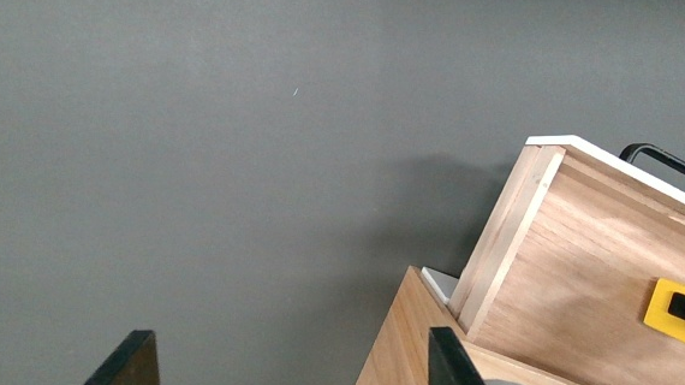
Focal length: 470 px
What vertical jog, in the gripper's own frame, puts the fingertips in line with the black bar handle near (631, 150) in m? 0.069m up
Is the black bar handle near (631, 150) further left than the gripper is? Answer yes or no. no
What's the depth of the black bar handle near (631, 150) in this frame in m? 0.423m
